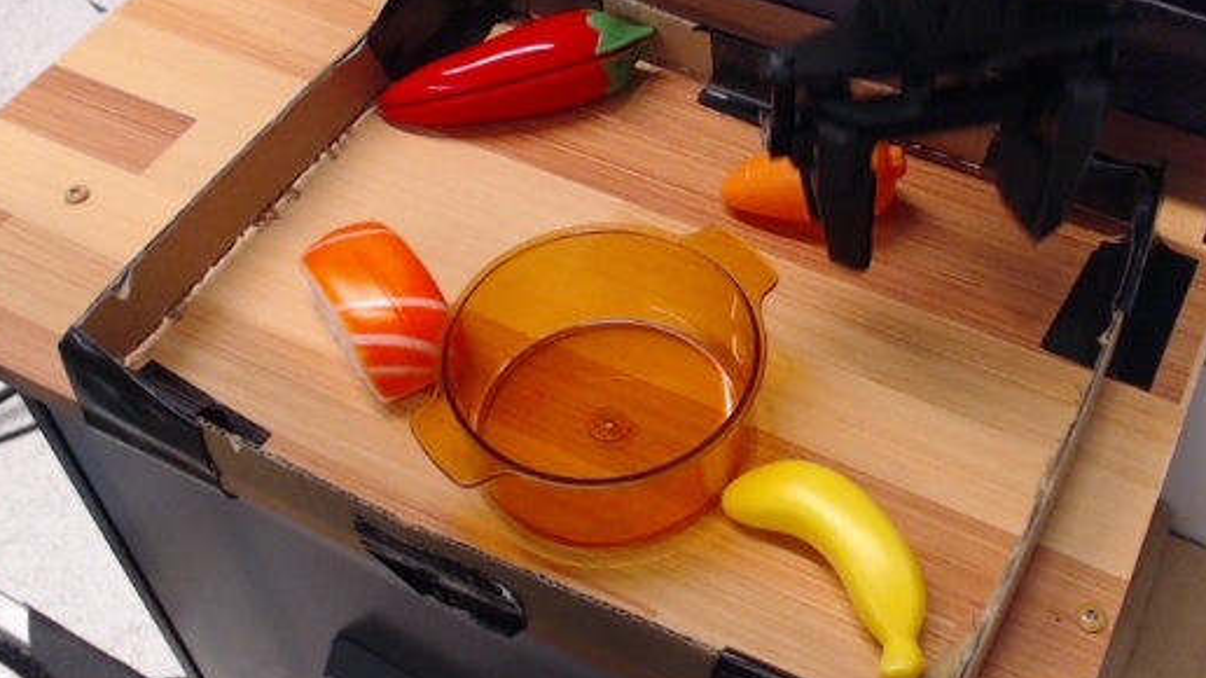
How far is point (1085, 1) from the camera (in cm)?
38.6
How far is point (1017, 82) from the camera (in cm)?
38.6
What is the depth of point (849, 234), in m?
0.385
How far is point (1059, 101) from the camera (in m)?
0.379
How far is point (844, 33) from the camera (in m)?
0.373
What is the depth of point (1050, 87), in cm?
38.4
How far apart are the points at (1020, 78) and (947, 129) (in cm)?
2.5
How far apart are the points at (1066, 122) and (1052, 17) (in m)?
0.028
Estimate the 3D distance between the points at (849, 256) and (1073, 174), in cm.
6.6
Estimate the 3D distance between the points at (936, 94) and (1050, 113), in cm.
3.1
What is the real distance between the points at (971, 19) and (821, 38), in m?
0.039
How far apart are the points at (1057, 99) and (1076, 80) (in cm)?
0.7
